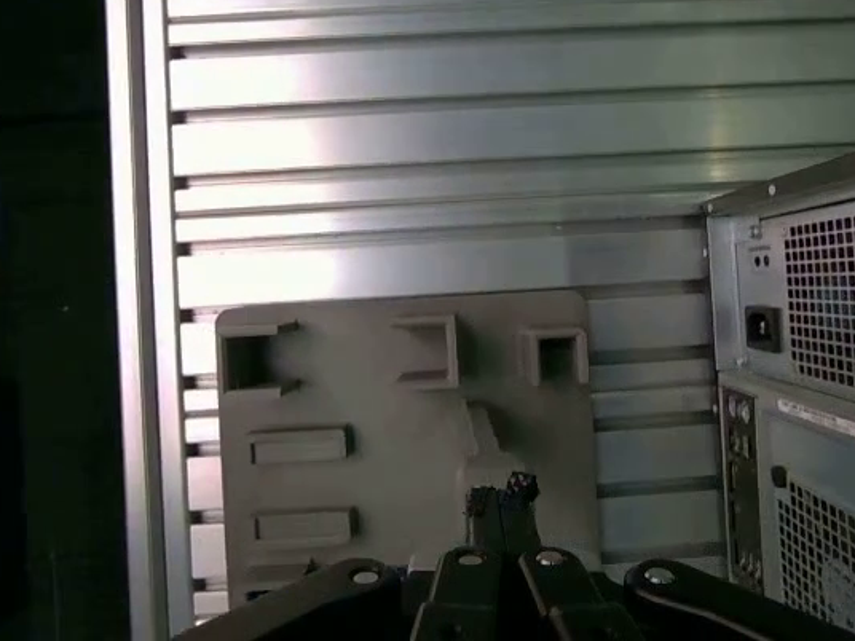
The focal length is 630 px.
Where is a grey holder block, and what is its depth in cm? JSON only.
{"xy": [554, 353], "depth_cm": 36.4}
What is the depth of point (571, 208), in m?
0.381
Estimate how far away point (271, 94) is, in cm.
37.9
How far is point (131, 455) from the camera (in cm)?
37.1
